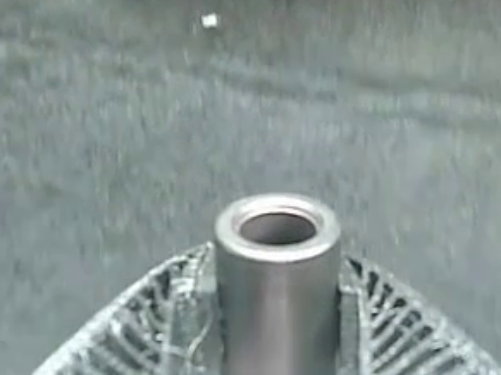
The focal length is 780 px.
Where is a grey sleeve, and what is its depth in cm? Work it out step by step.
Position in the image: (276, 356)
Opposite edges: (219, 322), (338, 317)
Size in pixels = sqrt((338 - 219)^2 + (322 - 317)^2) = 119 px
Physical size ≈ 1.8 cm
Distance from the camera = focal length * physical size / size in pixels = 780 * 1.8 / 119 = 11.8 cm
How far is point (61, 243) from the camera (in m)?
0.189
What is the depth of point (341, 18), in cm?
19.9
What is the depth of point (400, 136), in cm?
19.0
